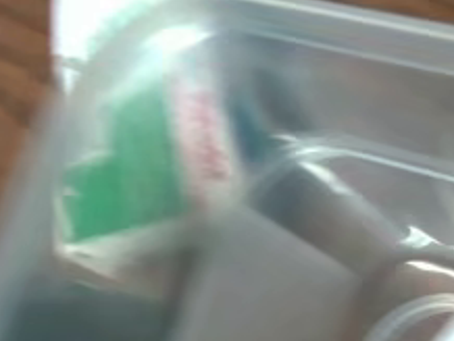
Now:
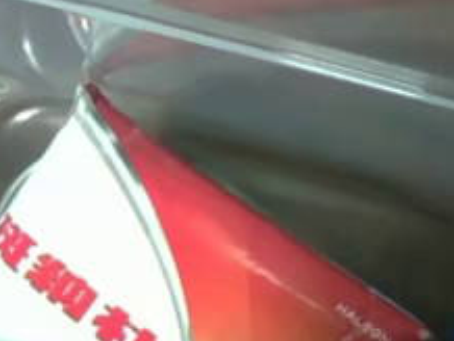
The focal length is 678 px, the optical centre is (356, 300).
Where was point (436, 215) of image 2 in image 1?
out of view
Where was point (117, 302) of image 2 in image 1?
out of view
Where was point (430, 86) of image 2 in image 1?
out of view
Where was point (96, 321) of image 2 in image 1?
out of view
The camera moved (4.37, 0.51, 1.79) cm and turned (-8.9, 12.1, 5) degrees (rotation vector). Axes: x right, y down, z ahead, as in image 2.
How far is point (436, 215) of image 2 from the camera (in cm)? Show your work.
Same point in image 1: out of view, so can't triangulate
Estimated depth ≈ 13.5 cm
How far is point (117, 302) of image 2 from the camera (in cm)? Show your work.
Same point in image 1: out of view, so can't triangulate
Estimated depth ≈ 10.1 cm
